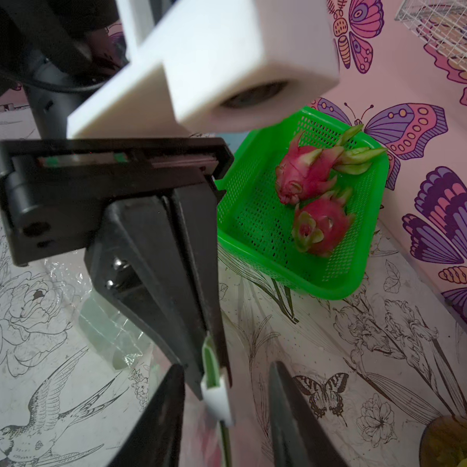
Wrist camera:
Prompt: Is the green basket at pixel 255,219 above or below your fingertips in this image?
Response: above

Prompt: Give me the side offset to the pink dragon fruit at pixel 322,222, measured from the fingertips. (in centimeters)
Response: 15.4 centimeters to the right

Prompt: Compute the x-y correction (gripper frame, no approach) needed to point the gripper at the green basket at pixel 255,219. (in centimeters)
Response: 5.3 centimeters to the right; 13.1 centimeters down

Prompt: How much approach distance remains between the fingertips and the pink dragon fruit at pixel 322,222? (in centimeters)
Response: 32.8 centimeters

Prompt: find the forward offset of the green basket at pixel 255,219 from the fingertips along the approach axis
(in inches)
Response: 16.5 inches

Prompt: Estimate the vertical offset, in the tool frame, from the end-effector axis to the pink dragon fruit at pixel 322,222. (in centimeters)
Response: 9.5 centimeters down

